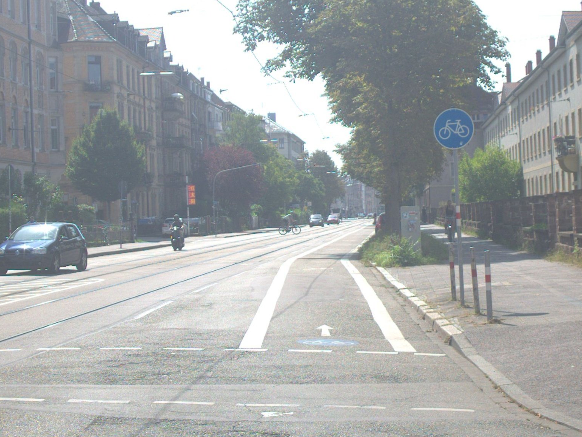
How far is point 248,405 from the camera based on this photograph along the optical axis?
10.6m

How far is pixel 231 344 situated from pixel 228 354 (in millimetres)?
1149

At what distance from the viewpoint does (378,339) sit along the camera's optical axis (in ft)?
52.5

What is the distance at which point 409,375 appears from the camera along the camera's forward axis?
12.6 m

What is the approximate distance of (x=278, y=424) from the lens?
964 cm

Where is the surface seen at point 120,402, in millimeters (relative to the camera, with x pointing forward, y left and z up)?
(10734, 1415, -1513)

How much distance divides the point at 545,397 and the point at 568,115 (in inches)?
2745

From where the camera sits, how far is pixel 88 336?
650 inches

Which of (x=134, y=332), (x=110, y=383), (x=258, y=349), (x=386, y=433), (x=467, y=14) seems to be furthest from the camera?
(x=467, y=14)

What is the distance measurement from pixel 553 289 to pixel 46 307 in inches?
333

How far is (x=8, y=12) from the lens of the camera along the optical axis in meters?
73.5

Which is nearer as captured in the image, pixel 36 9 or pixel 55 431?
pixel 55 431

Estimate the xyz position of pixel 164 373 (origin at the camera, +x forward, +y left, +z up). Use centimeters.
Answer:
(1255, 122, -148)

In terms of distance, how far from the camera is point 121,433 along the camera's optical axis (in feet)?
30.7

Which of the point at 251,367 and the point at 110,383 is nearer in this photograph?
the point at 110,383

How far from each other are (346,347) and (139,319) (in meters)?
5.09

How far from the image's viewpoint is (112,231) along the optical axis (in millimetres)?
70951

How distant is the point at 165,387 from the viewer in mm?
11651

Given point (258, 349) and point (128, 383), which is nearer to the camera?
point (128, 383)

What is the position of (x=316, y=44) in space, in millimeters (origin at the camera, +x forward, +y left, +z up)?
(53554, -1035, 7112)

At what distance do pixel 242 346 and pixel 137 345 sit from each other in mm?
1221

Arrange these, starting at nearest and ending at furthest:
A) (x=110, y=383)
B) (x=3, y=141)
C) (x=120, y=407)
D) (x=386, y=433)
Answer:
1. (x=386, y=433)
2. (x=120, y=407)
3. (x=110, y=383)
4. (x=3, y=141)

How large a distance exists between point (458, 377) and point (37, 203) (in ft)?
147
